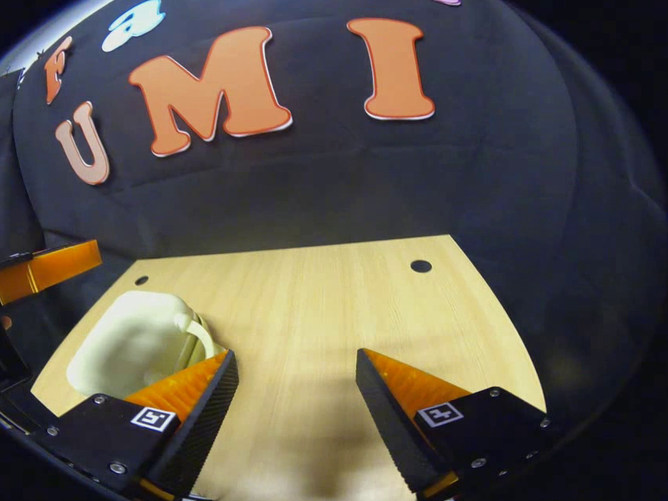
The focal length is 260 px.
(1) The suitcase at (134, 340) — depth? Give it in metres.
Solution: 0.274 metres
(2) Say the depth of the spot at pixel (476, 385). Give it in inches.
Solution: 12.6 inches
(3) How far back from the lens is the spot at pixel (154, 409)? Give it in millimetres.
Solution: 60 millimetres
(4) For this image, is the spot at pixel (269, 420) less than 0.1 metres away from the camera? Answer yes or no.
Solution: No
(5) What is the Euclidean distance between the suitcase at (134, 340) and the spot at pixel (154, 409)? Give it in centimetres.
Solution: 32.7 centimetres
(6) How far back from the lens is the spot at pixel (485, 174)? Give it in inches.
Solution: 23.0 inches
